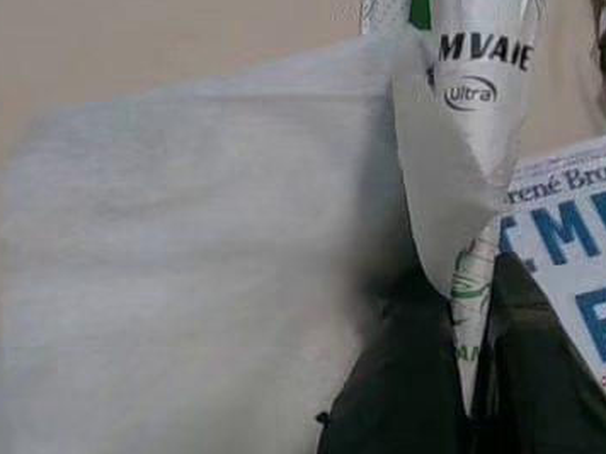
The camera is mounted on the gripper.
the white tissue sheet at (182, 298) vs the spot at pixel (428, 391) closest	the spot at pixel (428, 391)
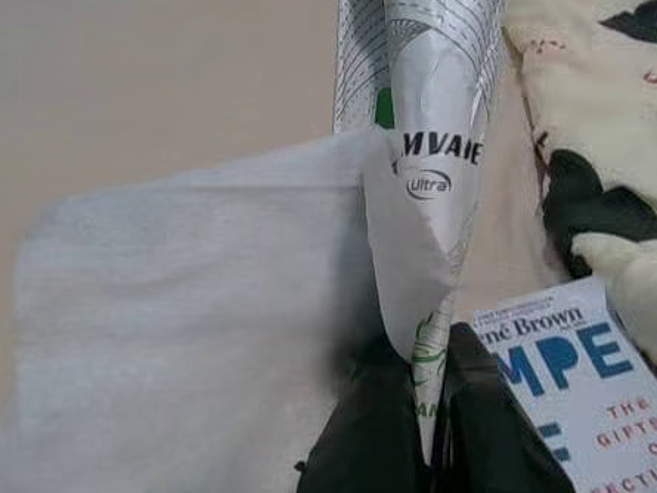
the spot at pixel (601, 239) vs the spot at pixel (179, 459) closest	the spot at pixel (179, 459)
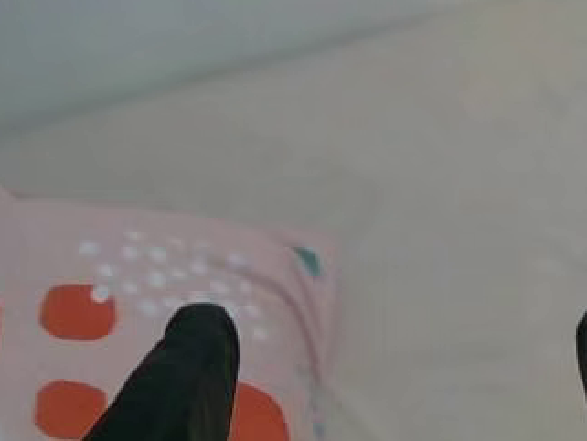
the spot at pixel (397, 114) vs the spot at pixel (311, 333) closest	the spot at pixel (311, 333)
